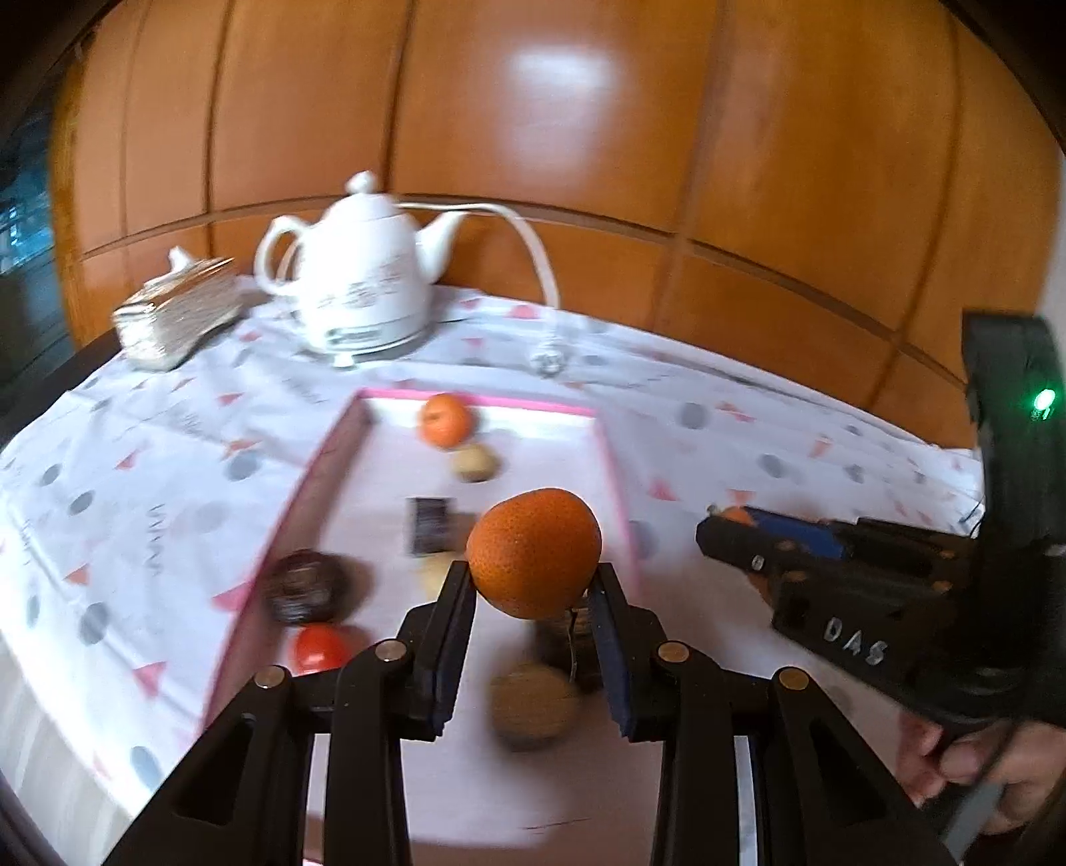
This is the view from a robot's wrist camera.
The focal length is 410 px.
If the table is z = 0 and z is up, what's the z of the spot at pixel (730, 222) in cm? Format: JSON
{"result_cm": 19.6}
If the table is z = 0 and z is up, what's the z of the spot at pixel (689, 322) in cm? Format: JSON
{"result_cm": 4.8}
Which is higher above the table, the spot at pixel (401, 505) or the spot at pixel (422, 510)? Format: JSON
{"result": "spot at pixel (422, 510)"}
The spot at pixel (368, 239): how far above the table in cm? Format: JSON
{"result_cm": 12.4}
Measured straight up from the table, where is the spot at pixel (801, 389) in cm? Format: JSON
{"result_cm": 1.7}
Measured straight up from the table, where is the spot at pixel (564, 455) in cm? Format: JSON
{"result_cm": 0.0}
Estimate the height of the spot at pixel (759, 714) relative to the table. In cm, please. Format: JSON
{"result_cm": 12.5}
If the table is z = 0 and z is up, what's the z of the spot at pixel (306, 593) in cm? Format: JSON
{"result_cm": 2.8}
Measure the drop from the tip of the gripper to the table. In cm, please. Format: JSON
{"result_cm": 8.4}
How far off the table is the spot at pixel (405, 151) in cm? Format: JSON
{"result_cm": 21.9}
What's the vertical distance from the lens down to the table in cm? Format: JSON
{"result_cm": 19.5}
